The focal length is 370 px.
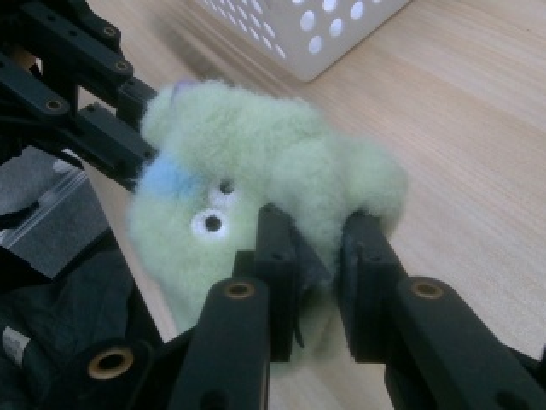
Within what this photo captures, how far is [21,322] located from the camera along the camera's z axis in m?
0.321

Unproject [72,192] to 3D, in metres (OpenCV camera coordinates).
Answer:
(-0.716, -0.046, 1.325)

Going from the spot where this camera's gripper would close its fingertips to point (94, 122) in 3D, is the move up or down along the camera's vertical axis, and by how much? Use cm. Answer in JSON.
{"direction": "up", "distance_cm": 3.6}

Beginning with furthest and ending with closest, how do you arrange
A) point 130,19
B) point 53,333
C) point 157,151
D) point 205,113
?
point 130,19 > point 53,333 > point 157,151 > point 205,113

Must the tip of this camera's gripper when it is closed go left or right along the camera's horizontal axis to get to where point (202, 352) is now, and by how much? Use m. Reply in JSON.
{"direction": "left", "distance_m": 0.019}

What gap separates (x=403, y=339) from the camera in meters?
0.064

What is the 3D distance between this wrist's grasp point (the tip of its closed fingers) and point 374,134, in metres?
0.095

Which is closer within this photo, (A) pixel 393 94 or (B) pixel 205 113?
(B) pixel 205 113

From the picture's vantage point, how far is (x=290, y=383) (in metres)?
0.147

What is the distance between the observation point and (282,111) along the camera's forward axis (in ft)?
0.288

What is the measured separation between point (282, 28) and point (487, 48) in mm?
104

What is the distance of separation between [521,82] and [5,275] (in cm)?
54.4

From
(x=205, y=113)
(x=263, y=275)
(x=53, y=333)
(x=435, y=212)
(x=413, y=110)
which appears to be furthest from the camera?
(x=53, y=333)

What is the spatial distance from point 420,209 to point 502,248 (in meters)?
0.034

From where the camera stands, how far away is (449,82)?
18.4 centimetres

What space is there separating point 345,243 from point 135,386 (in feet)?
0.160

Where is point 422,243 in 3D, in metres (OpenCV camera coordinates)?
(0.062, 0.016, 0.153)

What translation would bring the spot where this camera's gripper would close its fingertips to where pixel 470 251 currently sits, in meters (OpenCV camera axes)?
(0.068, 0.012, 0.032)

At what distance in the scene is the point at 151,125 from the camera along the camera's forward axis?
131 millimetres

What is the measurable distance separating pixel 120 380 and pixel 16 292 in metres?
0.389

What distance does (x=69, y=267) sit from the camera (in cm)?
45.4

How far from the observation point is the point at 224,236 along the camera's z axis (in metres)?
0.091

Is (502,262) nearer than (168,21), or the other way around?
(502,262)

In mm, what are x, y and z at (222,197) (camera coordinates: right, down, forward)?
(-12, -2, 92)

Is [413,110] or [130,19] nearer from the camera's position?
[413,110]

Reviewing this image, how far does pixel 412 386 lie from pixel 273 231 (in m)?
0.038

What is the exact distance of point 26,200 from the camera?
141.2 centimetres
